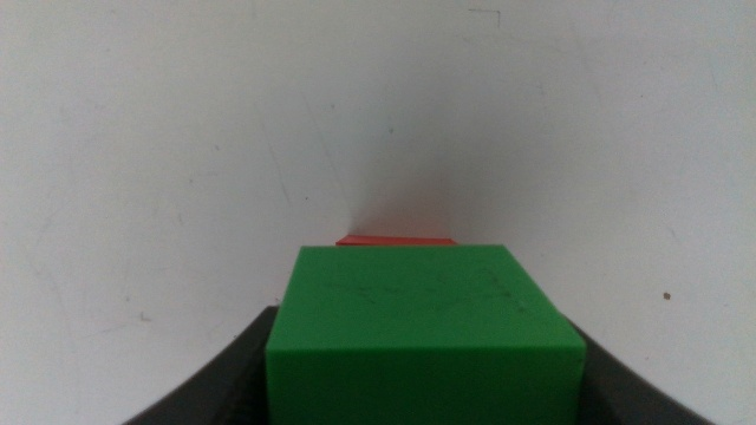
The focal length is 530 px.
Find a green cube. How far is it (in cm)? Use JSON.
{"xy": [423, 337], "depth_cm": 10.6}
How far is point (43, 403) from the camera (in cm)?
24.3
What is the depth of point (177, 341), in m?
0.243
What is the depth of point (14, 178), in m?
0.236
